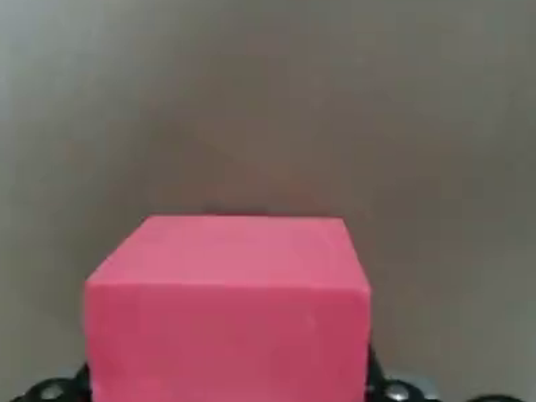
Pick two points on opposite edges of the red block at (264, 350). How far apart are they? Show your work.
Actual size ≈ 5.5 cm
Edges: (88, 350), (365, 350)
Size in the image = 365 - 88 = 277 px
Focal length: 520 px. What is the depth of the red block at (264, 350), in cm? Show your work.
Distance = focal length × actual size / size in the image = 520 × 5.5 / 277 = 10.3 cm
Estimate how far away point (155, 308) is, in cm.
10.2
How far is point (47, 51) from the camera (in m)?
0.163
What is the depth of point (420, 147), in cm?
15.6
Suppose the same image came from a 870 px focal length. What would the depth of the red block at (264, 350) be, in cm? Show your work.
Distance = focal length × actual size / size in the image = 870 × 5.5 / 277 = 17.3 cm
